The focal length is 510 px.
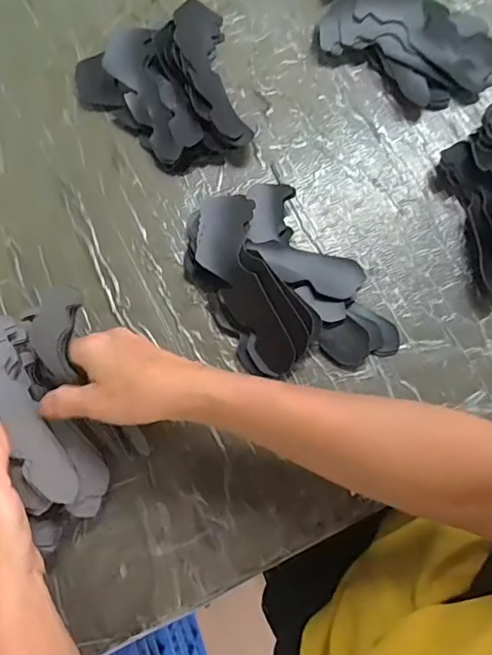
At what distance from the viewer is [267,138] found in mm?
483

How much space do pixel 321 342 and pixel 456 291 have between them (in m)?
0.12

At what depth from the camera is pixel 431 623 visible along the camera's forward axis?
12.89 inches

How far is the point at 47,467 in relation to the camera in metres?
0.36

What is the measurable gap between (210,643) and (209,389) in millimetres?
925

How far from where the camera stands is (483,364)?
42.5 centimetres

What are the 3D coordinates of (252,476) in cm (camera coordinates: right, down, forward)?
(0.5, 11.7, 40.2)

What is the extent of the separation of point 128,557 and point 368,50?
0.50 meters

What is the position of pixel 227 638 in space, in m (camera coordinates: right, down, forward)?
(-0.039, 0.631, 1.035)

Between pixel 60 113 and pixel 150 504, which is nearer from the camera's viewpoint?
pixel 150 504

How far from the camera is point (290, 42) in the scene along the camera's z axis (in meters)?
0.51

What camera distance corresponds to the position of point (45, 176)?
467 millimetres

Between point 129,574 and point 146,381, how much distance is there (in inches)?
6.19

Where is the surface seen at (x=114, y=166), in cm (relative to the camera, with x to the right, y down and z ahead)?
(-12.4, -15.1, 47.4)

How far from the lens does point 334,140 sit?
1.589ft

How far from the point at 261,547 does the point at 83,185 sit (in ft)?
1.14

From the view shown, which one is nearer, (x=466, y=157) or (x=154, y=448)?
(x=154, y=448)

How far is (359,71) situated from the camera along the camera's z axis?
19.82 inches

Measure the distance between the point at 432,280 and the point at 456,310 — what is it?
32 mm

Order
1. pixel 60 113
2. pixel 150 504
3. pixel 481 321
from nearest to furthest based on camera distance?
pixel 150 504 < pixel 481 321 < pixel 60 113

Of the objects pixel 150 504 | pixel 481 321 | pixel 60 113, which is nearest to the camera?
pixel 150 504

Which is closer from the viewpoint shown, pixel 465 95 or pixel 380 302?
pixel 380 302

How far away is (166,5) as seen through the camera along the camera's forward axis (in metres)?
0.52
